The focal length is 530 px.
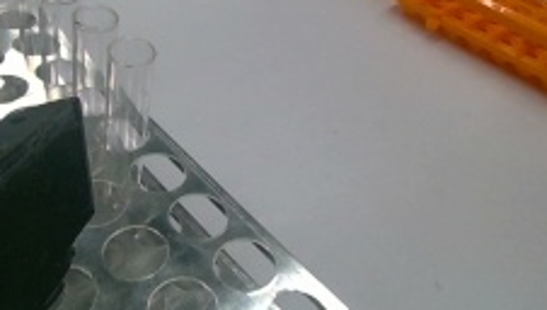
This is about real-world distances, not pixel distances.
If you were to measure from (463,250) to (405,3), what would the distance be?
0.245m

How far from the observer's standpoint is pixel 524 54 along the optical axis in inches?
15.57

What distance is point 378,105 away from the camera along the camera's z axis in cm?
35.6

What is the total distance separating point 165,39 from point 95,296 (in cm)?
25.7

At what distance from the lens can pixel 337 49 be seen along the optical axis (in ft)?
1.317

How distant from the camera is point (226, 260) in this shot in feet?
0.545

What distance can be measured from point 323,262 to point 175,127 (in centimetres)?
11.9

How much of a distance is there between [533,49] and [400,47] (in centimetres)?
10.2

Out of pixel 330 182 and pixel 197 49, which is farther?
pixel 197 49

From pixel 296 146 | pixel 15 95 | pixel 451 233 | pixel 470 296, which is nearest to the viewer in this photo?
pixel 15 95

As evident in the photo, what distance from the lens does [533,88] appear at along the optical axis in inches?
15.81

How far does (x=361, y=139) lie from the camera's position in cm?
32.9

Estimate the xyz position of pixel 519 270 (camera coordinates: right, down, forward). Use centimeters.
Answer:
(12.8, 5.9, 27.4)

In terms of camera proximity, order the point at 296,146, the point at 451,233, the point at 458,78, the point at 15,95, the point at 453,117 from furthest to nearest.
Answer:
the point at 458,78, the point at 453,117, the point at 296,146, the point at 451,233, the point at 15,95

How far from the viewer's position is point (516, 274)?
271 mm

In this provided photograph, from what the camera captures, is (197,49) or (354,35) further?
(354,35)

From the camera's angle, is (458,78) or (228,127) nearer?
(228,127)

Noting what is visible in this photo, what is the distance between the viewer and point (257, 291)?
0.160 m

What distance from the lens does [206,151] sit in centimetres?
30.0

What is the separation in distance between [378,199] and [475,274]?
0.062 m

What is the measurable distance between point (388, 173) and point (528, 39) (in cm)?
17.6

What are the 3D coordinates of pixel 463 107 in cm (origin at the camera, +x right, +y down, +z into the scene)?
(13.6, -3.4, 37.0)

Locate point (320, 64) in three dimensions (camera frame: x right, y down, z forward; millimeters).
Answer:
(35, -67, 383)
